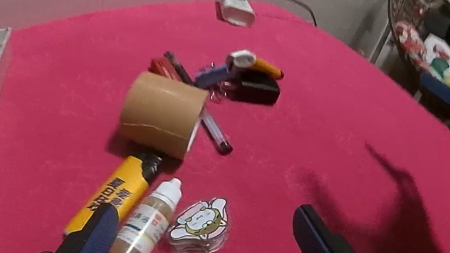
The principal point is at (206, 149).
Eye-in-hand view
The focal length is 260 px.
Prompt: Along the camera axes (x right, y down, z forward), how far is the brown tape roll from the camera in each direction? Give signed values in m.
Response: (-0.028, -0.019, 0.163)

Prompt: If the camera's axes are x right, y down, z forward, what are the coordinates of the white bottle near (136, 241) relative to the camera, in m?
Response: (-0.036, 0.050, 0.123)

